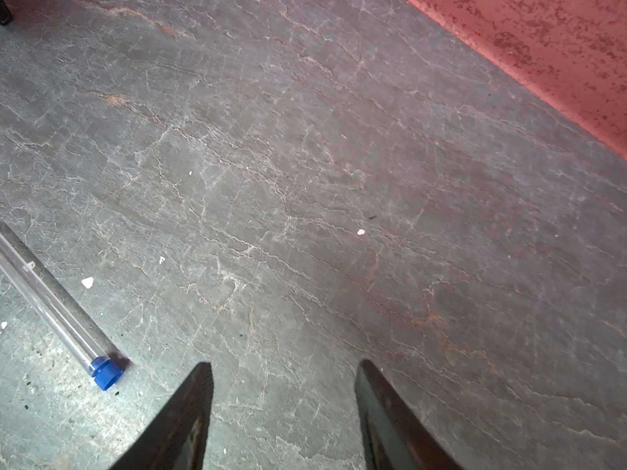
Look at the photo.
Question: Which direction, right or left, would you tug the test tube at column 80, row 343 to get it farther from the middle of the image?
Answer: left

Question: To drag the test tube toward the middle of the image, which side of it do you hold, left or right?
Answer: right

